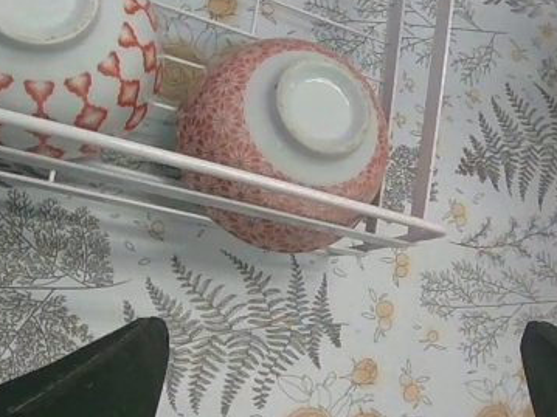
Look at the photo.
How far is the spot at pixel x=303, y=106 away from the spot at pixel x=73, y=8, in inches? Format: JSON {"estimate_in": 4.0}
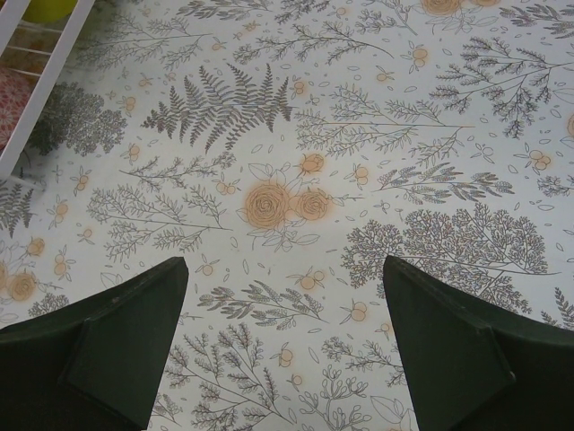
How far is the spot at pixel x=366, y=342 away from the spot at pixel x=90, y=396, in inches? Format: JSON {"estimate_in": 9.1}
